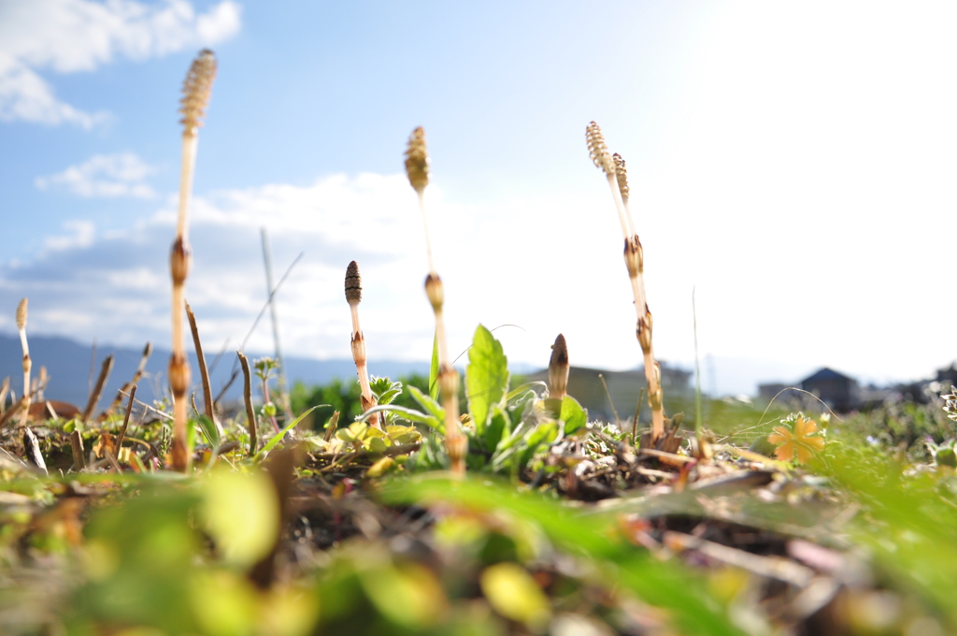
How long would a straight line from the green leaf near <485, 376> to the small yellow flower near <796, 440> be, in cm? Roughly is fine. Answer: 12cm or so.
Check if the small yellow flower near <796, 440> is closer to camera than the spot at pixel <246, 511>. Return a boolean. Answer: False
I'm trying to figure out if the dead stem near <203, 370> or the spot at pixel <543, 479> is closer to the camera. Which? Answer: The spot at pixel <543, 479> is the nearer one.
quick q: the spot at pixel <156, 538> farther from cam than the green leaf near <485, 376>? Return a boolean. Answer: False
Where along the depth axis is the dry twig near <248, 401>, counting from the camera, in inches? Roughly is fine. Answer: It's roughly 12in from the lens.
